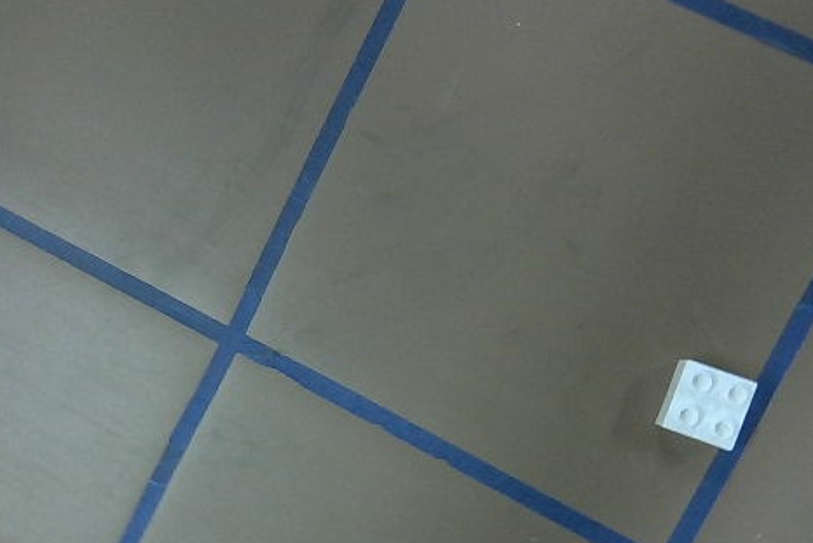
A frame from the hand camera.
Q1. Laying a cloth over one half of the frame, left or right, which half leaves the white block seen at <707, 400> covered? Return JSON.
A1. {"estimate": "right"}

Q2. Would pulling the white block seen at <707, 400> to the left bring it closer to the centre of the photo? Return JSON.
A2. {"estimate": "yes"}

